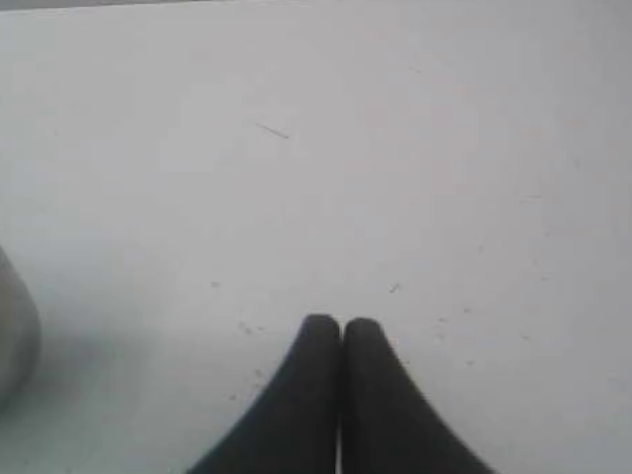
How big is the depth gap between the point at (250, 260) and the point at (595, 384), in cm? Leave out the unit.
Answer: 8.7
Is it more than 100 cm from the camera to the point at (188, 62)? (yes/no)
Answer: no
Depth estimate for the point at (444, 47), please. Use cm. Leave out the unit.
Answer: 58.1
Depth ordering question: the point at (105, 320) in front of the point at (388, 190) relative to the camera? (yes/no)
Answer: yes
What's the distance from my viewpoint to the point at (136, 419), in cm? Leave out the unit.
Answer: 31.5
distance from the point at (250, 260) to the point at (595, 384), in cm? Leave out the unit.
Answer: 19.0
